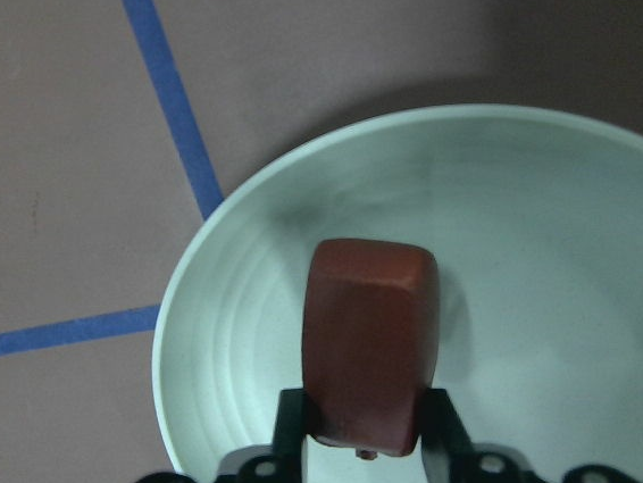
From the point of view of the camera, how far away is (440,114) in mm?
133

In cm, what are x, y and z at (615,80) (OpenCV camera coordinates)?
(8.2, -4.5, 14.6)

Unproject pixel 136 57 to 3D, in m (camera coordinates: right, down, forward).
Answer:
(-0.060, -0.060, 0.169)

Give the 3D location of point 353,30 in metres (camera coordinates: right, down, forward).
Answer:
(0.010, -0.062, 0.154)

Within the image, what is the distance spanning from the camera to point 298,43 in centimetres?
15.9

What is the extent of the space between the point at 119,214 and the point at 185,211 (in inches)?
1.01

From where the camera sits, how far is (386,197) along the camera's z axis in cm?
16.5

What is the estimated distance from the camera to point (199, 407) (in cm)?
19.2

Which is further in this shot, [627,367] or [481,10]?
[627,367]

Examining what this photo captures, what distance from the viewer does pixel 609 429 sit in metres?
0.17

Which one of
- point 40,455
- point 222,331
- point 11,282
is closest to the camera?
point 222,331

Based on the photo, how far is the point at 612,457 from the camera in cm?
17.8

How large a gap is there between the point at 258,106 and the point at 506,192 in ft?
0.27

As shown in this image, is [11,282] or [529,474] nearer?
[529,474]

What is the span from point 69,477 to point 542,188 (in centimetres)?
23.3

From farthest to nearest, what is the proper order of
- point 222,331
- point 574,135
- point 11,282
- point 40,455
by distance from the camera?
1. point 40,455
2. point 11,282
3. point 222,331
4. point 574,135

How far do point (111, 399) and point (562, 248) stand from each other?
18.2 centimetres

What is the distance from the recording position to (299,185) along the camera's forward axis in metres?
0.16

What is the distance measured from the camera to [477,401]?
18.4 centimetres

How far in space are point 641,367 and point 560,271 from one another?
40 mm

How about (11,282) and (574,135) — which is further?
(11,282)

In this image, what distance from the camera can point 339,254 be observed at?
0.463 feet

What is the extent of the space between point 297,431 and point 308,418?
1.6 centimetres
